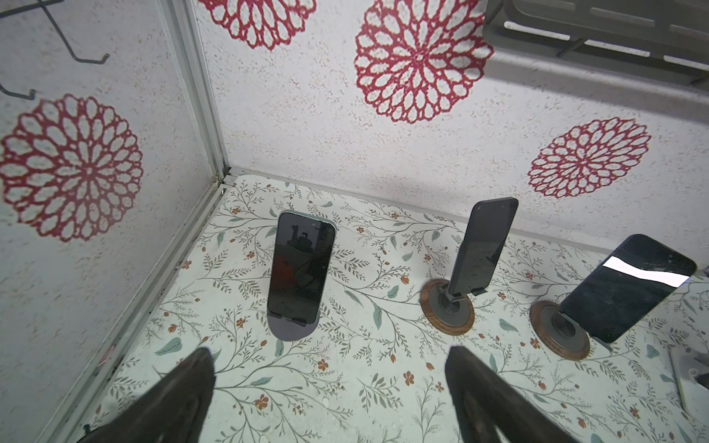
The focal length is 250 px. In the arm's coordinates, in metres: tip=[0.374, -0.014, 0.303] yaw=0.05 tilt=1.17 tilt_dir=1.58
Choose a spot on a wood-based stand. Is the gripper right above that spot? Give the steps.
Wood-based stand: at (451, 317)
Going straight down, the gripper lands at: (306, 420)
Offset right in the image ≈ 0.235 m
Offset up in the image ≈ 0.127 m
Image right, in the arm's axes = (cos(yaw), sin(yaw)) = (cos(0.05), sin(0.05)) = (0.999, 0.050)
Image up, in the arm's axes = (-sin(yaw), cos(yaw)) = (-0.050, 0.999)
Move = offset right × image right + offset up × image up = 0.235 × (0.999, 0.050) + 0.127 × (-0.050, 0.999) = (0.228, 0.139) m
Goal = tip + move = (0.374, -0.014) + (0.228, 0.139) = (0.602, 0.125) m
Distance to move = √(0.228² + 0.139²) = 0.267 m
Lined up (within 0.02 m)? 0.267 ≥ 0.02, so no
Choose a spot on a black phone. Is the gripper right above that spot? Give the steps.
Black phone: at (493, 213)
Going straight down, the gripper lands at: (306, 420)
Offset right in the image ≈ 0.226 m
Offset up in the image ≈ 0.192 m
Image right, in the arm's axes = (cos(yaw), sin(yaw)) = (cos(0.05), sin(0.05)) = (0.999, 0.050)
Image up, in the arm's axes = (-sin(yaw), cos(yaw)) = (-0.050, 0.999)
Move = offset right × image right + offset up × image up = 0.226 × (0.999, 0.050) + 0.192 × (-0.050, 0.999) = (0.216, 0.203) m
Goal = tip + move = (0.374, -0.014) + (0.216, 0.203) = (0.590, 0.189) m
Distance to move = √(0.216² + 0.203²) = 0.296 m
Lined up (within 0.02 m)? 0.296 ≥ 0.02, so no
